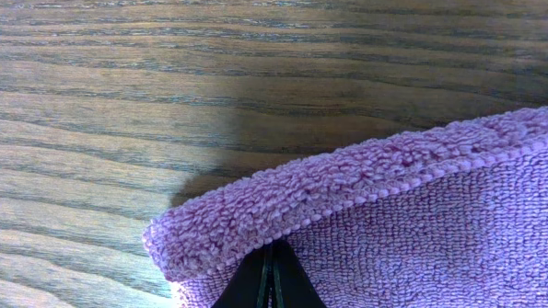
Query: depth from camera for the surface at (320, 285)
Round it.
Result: 9 cm.
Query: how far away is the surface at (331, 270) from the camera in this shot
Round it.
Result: 9 cm.
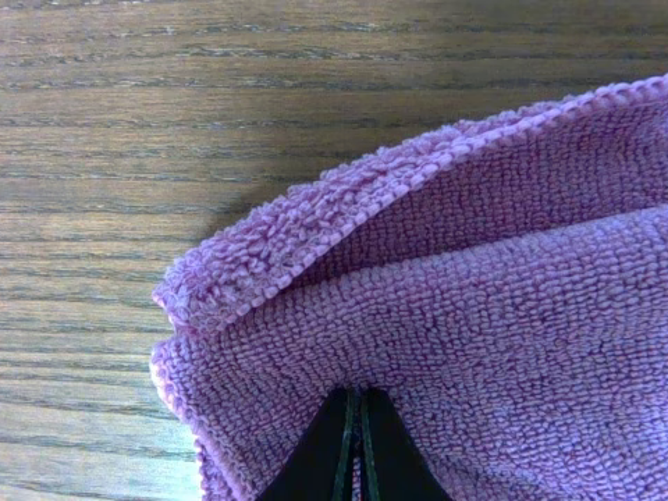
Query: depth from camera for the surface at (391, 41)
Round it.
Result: 9 cm.
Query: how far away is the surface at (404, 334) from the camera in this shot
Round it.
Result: 8 cm.
